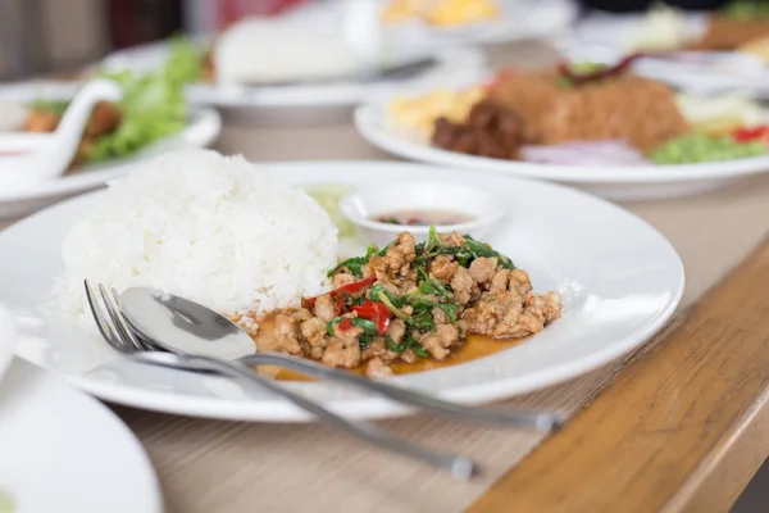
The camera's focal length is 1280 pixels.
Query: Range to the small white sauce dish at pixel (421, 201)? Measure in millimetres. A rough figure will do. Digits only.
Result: 685
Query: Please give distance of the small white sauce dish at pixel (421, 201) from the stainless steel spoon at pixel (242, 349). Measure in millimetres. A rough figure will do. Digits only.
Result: 225
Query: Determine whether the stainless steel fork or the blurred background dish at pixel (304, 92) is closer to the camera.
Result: stainless steel fork
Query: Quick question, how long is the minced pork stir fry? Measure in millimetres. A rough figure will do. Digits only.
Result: 113
